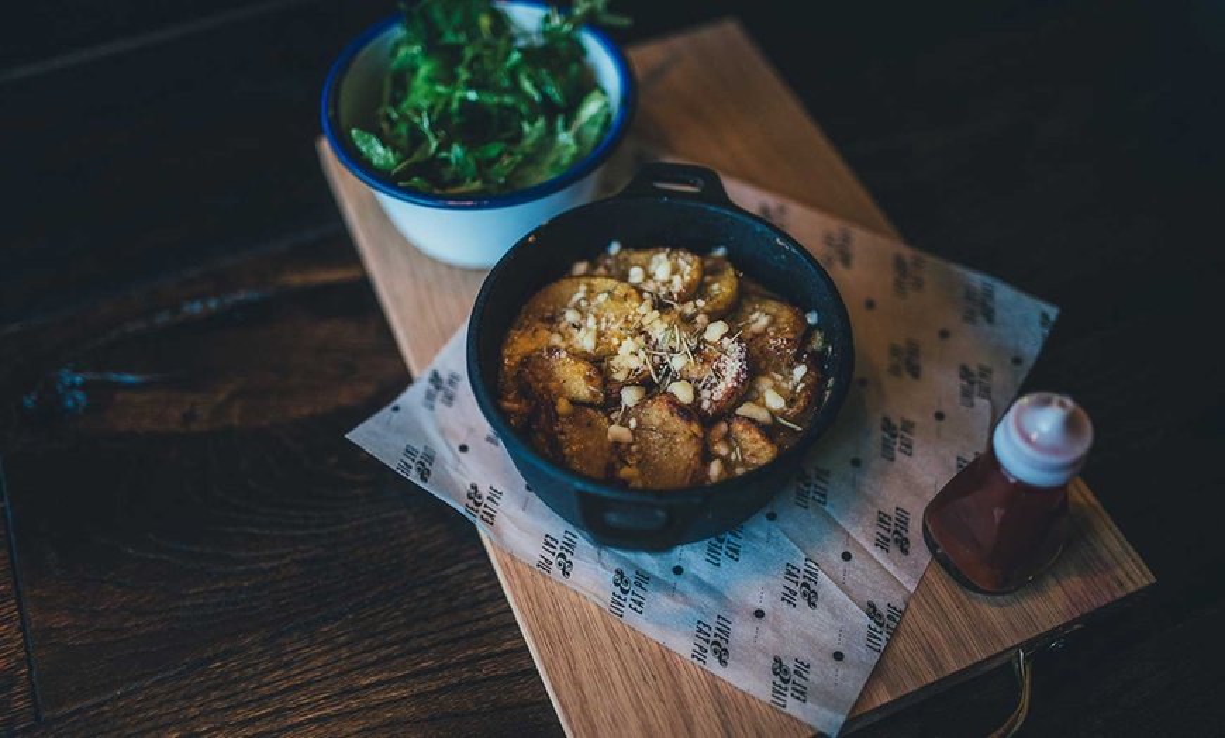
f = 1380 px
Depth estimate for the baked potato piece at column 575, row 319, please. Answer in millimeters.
537
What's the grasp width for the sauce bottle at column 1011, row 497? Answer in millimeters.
43
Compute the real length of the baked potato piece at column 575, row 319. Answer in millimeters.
58
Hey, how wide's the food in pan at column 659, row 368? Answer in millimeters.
122
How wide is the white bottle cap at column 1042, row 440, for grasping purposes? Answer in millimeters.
32
